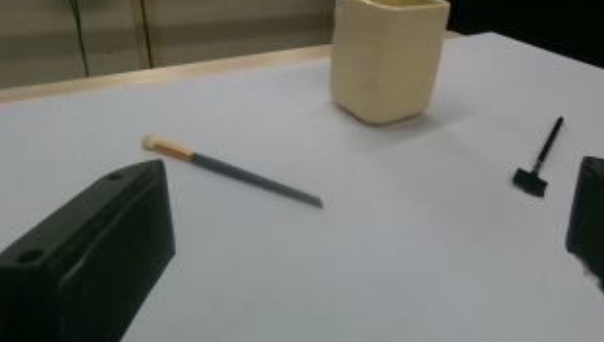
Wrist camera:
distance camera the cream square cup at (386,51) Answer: 341 mm
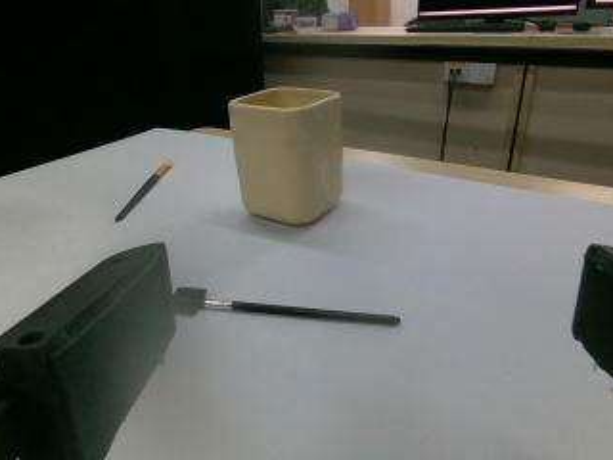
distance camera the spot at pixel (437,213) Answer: 401 mm
